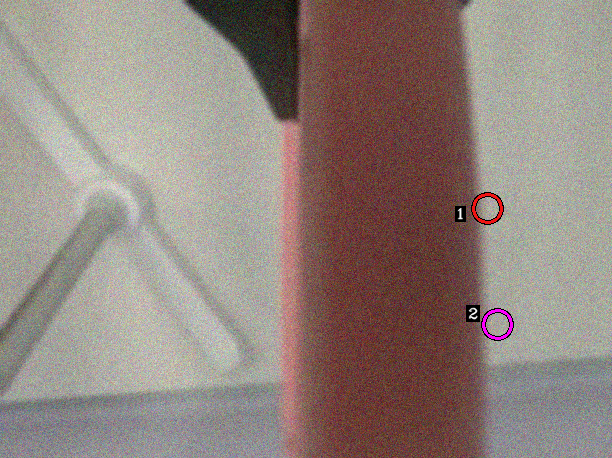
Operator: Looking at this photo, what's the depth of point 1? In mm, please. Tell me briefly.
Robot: It's roughly 652 millimetres from the lens.
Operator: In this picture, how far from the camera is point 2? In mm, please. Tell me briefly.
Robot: Looks like 704 millimetres.
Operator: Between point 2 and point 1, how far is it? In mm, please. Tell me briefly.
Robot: The distance is about 113 millimetres.
